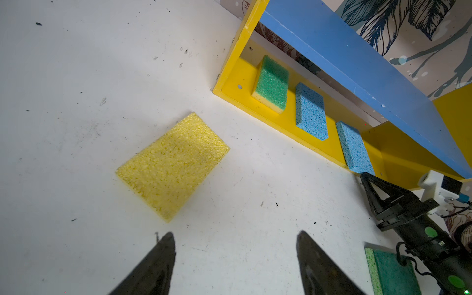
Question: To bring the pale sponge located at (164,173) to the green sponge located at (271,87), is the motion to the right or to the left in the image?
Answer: Right.

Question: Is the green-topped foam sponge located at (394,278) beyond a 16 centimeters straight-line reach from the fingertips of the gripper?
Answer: Yes.

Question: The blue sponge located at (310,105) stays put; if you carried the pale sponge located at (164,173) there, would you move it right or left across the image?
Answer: Right.

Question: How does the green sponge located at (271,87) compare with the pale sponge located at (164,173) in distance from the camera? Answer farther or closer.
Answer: Farther.

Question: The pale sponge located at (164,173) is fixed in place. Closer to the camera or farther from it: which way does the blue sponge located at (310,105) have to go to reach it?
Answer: Closer.

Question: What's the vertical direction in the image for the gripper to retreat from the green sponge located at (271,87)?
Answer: Down.

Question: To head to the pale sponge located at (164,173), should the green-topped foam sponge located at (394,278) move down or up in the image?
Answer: Up.

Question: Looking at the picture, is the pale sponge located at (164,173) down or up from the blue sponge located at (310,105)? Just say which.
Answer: Down.

